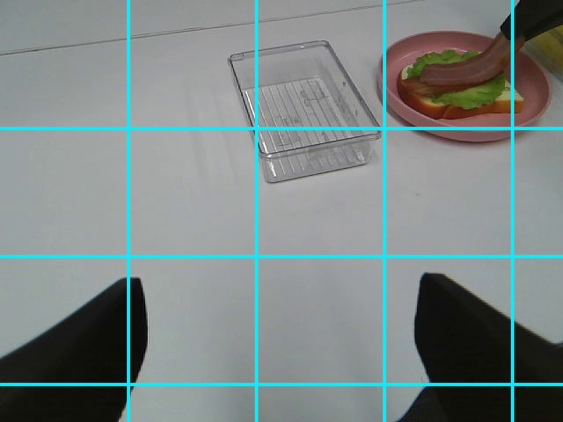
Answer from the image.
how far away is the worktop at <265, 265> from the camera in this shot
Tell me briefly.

Depth: 40.8 cm.

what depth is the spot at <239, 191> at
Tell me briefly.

Looks like 46.8 cm.

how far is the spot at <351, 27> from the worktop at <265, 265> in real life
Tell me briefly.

Best guess: 44.7 cm.

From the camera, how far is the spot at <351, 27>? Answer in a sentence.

Its depth is about 68.6 cm.

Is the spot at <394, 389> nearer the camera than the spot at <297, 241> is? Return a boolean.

true

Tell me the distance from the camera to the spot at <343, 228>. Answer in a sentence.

It's 43.6 cm away.

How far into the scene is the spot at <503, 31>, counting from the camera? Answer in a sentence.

It's 48.4 cm away.

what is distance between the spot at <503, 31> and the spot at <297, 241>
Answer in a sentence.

I get 32.7 cm.

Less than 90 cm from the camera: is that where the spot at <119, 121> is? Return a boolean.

true

